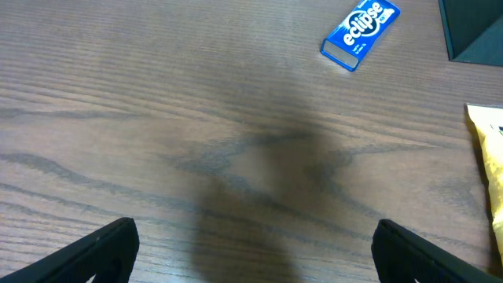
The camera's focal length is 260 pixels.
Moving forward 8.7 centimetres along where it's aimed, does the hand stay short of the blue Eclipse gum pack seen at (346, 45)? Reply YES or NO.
YES

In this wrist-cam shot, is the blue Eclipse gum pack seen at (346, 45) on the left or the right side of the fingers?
Right

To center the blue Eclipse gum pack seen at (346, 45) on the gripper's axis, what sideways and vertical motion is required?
Right: 8.3 centimetres, up: 5.0 centimetres

